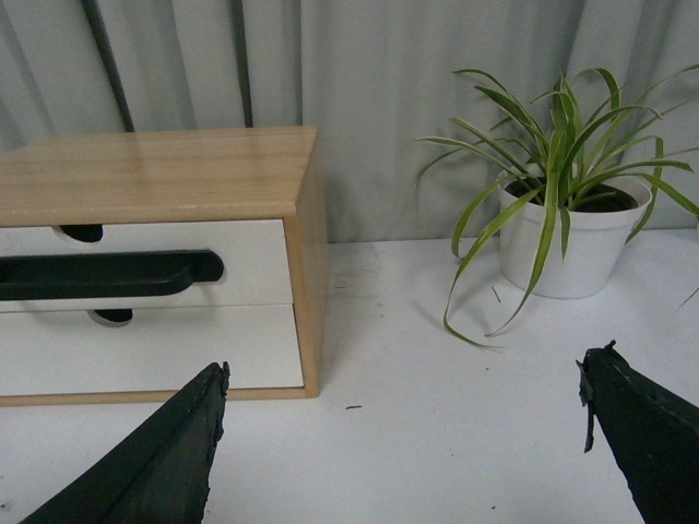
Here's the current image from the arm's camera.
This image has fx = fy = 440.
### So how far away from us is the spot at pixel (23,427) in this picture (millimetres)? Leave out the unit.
420

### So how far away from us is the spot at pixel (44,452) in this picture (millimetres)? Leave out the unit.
394

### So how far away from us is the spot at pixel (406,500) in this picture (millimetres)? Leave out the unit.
343

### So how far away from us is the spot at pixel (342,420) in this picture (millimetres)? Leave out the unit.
411

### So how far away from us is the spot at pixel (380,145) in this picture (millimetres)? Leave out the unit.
624

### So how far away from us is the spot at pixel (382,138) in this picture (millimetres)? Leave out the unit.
618

